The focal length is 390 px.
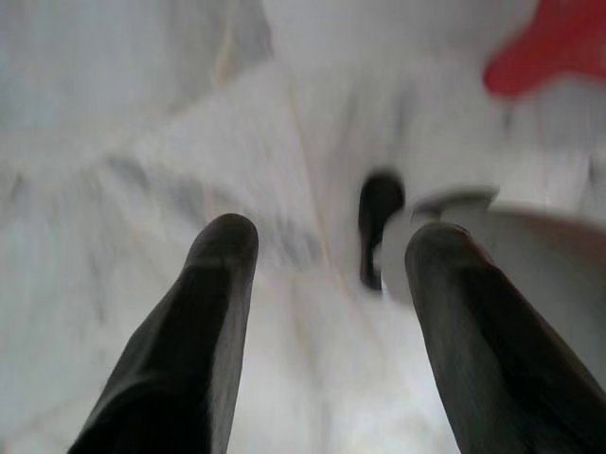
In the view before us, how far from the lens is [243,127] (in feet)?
2.10

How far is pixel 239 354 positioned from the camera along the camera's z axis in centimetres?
8.8

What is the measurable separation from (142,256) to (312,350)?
33.5cm

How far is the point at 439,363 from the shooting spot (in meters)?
0.08

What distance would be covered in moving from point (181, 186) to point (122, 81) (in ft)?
0.66

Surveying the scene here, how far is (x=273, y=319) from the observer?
66.0 cm

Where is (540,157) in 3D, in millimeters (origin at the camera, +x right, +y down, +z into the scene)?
(388, -116, 631)

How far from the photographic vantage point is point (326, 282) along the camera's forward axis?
0.65 meters

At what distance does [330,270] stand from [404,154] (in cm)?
22.8

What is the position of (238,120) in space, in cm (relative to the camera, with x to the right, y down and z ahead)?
(-11.0, -17.8, 64.0)

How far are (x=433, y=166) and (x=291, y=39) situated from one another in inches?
12.33

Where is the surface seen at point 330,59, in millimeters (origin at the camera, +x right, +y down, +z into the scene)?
(43, -276, 628)

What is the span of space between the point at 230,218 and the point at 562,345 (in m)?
0.08

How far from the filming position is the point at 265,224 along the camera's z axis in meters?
0.65

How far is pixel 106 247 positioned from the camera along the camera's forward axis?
0.67 m

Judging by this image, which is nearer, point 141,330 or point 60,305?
point 141,330

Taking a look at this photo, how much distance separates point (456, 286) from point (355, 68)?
0.62m

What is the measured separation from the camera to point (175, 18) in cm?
63.4

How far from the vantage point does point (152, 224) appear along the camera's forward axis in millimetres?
662
